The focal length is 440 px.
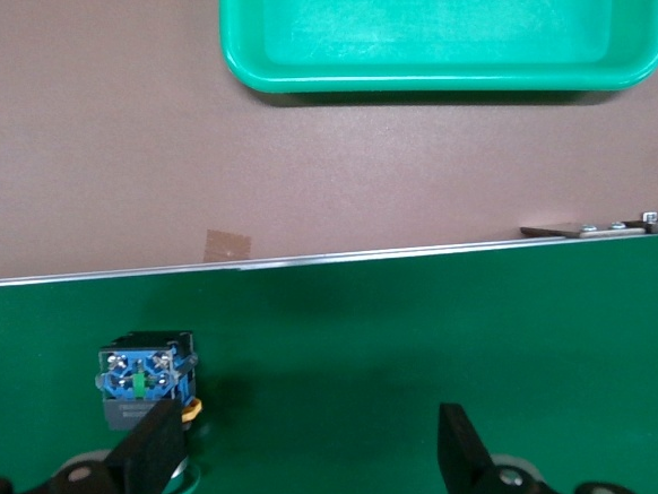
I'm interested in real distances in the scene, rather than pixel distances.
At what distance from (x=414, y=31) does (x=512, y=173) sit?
0.107 m

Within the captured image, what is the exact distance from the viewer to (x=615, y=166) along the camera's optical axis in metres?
0.270

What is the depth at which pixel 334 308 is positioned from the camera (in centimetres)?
21.6

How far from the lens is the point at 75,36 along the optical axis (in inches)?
10.93

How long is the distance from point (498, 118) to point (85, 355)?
0.889ft

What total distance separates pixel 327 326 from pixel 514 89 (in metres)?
0.171

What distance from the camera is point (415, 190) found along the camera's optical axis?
27.8cm

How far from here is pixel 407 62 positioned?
0.881ft

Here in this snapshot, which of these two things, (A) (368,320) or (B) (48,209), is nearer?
(A) (368,320)

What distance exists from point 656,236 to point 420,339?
4.93 inches

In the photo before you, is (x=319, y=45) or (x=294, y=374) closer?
(x=294, y=374)

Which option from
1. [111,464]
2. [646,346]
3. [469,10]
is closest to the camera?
[111,464]

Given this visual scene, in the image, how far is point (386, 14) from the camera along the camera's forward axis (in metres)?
0.267

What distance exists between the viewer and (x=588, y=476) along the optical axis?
22.0 cm

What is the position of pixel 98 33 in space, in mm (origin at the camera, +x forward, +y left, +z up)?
(277, 143, 133)

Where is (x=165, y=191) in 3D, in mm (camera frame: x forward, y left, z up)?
(286, 105, 36)

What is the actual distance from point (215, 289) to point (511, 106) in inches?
8.20

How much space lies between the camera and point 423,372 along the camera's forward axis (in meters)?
0.217

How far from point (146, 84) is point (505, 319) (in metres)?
0.254

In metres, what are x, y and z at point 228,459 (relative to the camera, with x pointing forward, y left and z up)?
(0.227, 0.052, -0.111)

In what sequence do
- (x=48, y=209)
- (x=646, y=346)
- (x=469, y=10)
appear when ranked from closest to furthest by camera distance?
(x=646, y=346) < (x=469, y=10) < (x=48, y=209)

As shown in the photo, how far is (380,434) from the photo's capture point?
0.727 feet
